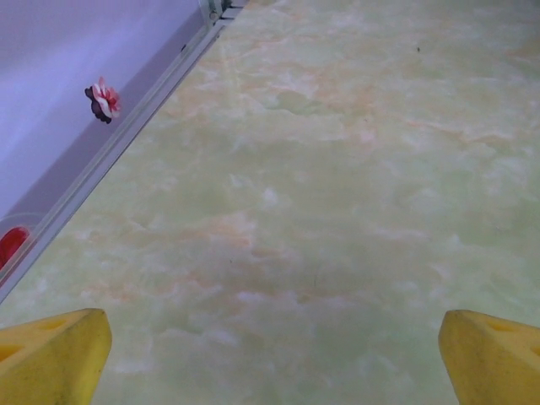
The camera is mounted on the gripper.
Find the distance between pixel (344, 161) and the camera. Tell me briefly.
Answer:
Measured from the camera, pixel (344, 161) is 23.6cm away.
Does pixel (439, 315) sit beyond the 40cm mark from the camera? Return a boolean.
Answer:
false
Is pixel (228, 247) nearer than 10cm to the camera or not? Return a boolean.
Answer:
false
please estimate depth for pixel (228, 208)
Tell me briefly.
Answer:
The depth of pixel (228, 208) is 22.4cm.
